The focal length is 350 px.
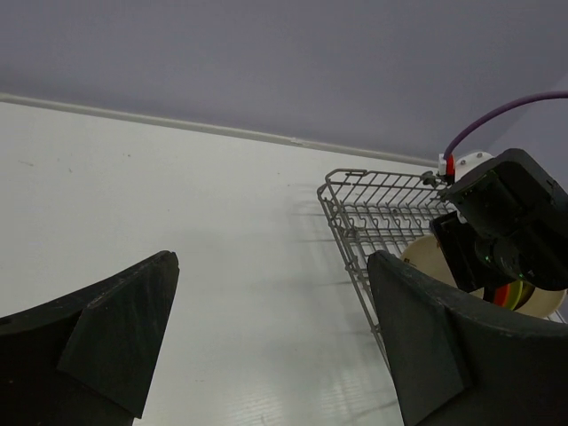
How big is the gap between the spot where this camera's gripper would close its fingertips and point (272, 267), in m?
0.39

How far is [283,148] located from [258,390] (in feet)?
1.56

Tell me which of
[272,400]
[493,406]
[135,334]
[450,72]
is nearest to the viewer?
[493,406]

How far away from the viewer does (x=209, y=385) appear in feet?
1.32

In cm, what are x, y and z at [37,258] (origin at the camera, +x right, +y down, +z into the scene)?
(-30.5, 5.0, 42.1)

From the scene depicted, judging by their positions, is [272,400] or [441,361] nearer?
[441,361]

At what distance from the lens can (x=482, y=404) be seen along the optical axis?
2.72 inches

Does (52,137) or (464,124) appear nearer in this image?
(52,137)

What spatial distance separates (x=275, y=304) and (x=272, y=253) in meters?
0.09

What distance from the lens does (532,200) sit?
0.925ft

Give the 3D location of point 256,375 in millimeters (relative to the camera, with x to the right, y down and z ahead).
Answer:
(-38, 195, 428)

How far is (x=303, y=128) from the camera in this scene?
770mm

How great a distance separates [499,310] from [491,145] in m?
1.03

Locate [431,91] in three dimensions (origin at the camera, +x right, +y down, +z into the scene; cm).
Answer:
(31.9, -27.8, 75.8)

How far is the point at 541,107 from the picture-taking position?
2.747 ft

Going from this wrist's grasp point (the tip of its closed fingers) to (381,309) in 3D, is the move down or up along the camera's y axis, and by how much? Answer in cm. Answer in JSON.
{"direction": "down", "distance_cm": 2.0}

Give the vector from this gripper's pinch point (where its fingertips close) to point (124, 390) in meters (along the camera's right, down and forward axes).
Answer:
(-0.042, 0.035, -0.047)

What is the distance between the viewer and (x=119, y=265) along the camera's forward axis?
452 millimetres

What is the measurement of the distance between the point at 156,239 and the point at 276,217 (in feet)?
0.67

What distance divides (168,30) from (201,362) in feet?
1.64

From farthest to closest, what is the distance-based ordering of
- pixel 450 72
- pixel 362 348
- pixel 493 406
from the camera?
pixel 450 72
pixel 362 348
pixel 493 406

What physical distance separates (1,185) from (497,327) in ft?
1.92

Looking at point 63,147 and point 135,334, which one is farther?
point 63,147

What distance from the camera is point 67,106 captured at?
0.60 metres

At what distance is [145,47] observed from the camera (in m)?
0.56

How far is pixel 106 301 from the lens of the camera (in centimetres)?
9.2

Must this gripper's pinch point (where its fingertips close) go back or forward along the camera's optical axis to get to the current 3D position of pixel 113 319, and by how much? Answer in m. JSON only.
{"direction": "back", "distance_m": 0.054}
